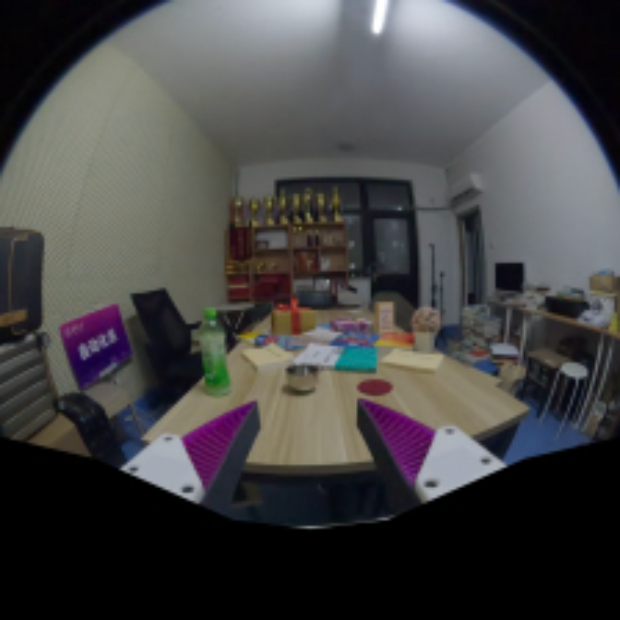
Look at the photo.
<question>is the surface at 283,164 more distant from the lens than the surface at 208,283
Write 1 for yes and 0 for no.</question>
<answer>1</answer>
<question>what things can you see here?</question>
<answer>there's a green bottle, a metal bowl, a dark red round mat, papers, a gift box, office chairs, a purple sign and a shelf with gold trophies.</answer>
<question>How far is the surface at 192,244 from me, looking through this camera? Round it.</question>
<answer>2.4 metres</answer>
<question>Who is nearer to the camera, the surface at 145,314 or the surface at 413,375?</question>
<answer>the surface at 413,375</answer>
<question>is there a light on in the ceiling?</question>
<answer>yes, it's on</answer>
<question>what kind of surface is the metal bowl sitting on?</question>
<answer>a light wooden table</answer>
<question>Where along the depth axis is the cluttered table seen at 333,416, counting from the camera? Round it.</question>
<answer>0.5 metres</answer>
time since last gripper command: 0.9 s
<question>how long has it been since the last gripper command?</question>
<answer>it's been 0.9 s since the last gripper command.</answer>
